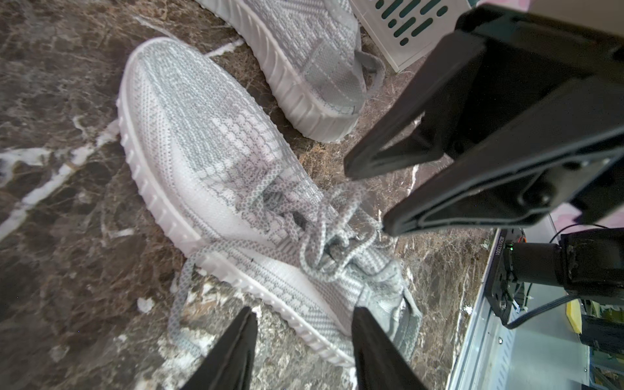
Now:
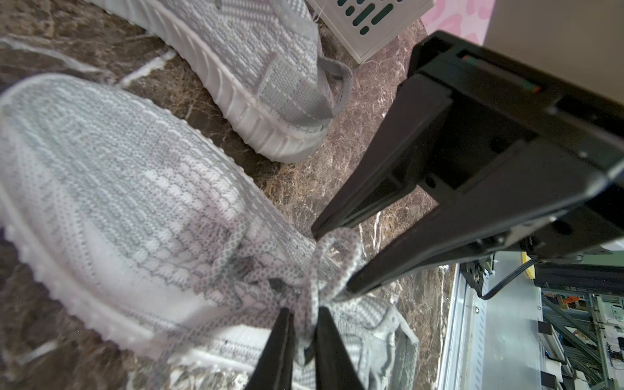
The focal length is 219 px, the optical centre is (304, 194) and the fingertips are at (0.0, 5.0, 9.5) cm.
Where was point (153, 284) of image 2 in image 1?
[209, 194]
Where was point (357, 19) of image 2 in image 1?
[398, 31]
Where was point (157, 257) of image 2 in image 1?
[213, 179]
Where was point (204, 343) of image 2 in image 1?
[235, 256]
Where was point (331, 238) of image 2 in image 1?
[339, 188]
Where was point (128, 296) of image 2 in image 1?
[190, 198]
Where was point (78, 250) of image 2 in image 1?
[165, 156]
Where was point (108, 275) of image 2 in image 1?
[180, 178]
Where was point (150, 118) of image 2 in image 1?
[223, 78]
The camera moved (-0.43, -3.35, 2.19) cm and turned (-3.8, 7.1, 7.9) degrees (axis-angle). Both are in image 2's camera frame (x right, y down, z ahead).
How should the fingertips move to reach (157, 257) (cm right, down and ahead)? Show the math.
Same point in image 1: (213, 179)
Lens distortion: small
Without the rotation = (213, 179) rotated by (3.8, -7.1, -7.9) degrees = (176, 178)
Shift in y = 178 - 257 = -79 px
Pixels from centre = 178 - 194 = -16 px
Depth = (focal length * move down - pixels from centre * move ahead) / shift = (219 * (-3.35) - (-16) * 2.19) / (-79) = (-733.65 - (-35.04)) / (-79) = -698.61 / (-79) = 8.8 cm
Right of the camera: about -6.0 cm
Down from the camera: about 2.4 cm
Offset = (right, down, depth) - fingertips = (-6.0, 2.4, 8.8) - (0.0, 5.0, 9.5) = (-6.0, -2.6, -0.7) cm
Between the fingers? no
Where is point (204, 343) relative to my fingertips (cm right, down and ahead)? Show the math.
Same point in image 1: (235, 256)
Lens distortion: small
Without the rotation = (235, 256) rotated by (3.8, -7.1, -7.9) degrees = (214, 254)
Shift in y = 254 - 343 = -89 px
Pixels from centre = 254 - 194 = 60 px
Depth = (focal length * move down - pixels from centre * move ahead) / shift = (219 * (-3.35) - 60 * 2.19) / (-89) = (-733.65 - 131.4) / (-89) = -865.05 / (-89) = 9.7 cm
Right of the camera: about -4.5 cm
Down from the camera: about 6.2 cm
Offset = (right, down, depth) - fingertips = (-4.5, 6.2, 9.7) - (0.0, 5.0, 9.5) = (-4.5, 1.2, 0.2) cm
Between the fingers? maybe
